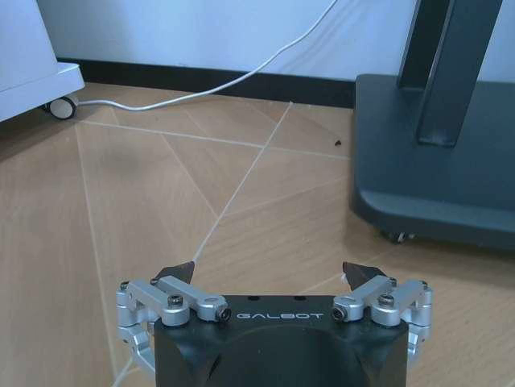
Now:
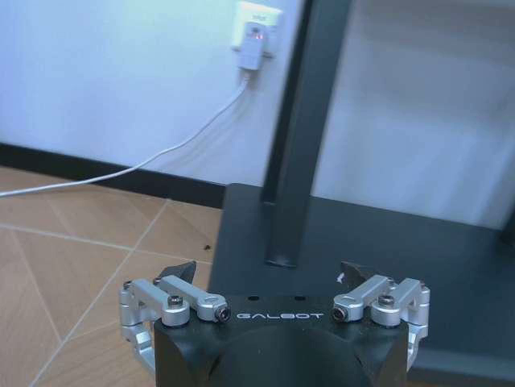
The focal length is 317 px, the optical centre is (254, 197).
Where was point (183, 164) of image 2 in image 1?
[305, 62]
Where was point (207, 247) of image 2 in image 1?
[337, 143]
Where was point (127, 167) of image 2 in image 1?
[247, 72]
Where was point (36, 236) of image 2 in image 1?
[181, 138]
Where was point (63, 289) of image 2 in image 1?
[211, 178]
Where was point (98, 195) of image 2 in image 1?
[225, 103]
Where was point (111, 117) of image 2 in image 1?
[230, 18]
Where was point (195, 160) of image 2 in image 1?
[318, 54]
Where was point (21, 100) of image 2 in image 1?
[149, 16]
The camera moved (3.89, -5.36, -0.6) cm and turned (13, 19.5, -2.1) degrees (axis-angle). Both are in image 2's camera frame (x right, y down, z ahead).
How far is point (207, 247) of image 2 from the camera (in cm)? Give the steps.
Same point in image 1: (337, 143)
Lens distortion: small
Without the rotation = (337, 143) rotated by (-13, -19.5, 2.1) degrees = (227, 218)
Shift in y = 218 - 247 = -29 px
Pixels from centre = 218 - 197 = 21 px
Depth = (focal length * move down - pixels from centre * move ahead) / shift = (317 * (-5.36) - 21 * (-0.6)) / (-29) = (-1699.12 - (-12.6)) / (-29) = -1686.52 / (-29) = 58.2 cm
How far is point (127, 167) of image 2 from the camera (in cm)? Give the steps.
Same point in image 1: (247, 72)
Lens distortion: small
Without the rotation = (247, 72) rotated by (-13, -19.5, 2.1) degrees = (141, 143)
Shift in y = 143 - 167 = -24 px
Pixels from centre = 143 - 197 = -54 px
Depth = (focal length * move down - pixels from centre * move ahead) / shift = (317 * (-5.36) - (-54) * (-0.6)) / (-24) = (-1699.12 - 32.4) / (-24) = -1731.52 / (-24) = 72.1 cm
